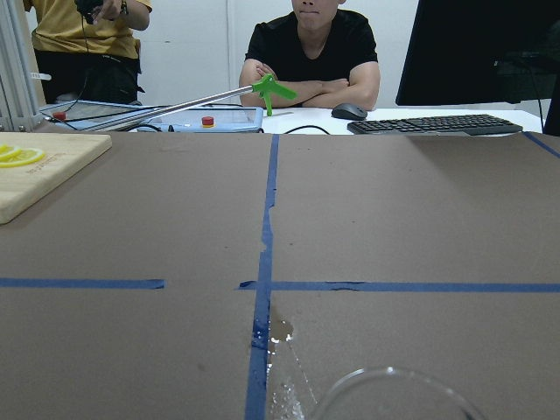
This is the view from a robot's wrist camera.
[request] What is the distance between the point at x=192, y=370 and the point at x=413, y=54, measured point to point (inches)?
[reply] 23.7 in
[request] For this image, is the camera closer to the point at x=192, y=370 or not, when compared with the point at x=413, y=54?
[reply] yes
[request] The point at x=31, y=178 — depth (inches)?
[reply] 16.5 in
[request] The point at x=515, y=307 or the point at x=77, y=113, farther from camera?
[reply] the point at x=77, y=113
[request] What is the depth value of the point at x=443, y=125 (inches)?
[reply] 41.1 in
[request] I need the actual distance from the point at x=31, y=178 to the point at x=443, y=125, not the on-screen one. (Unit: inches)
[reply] 37.0 in
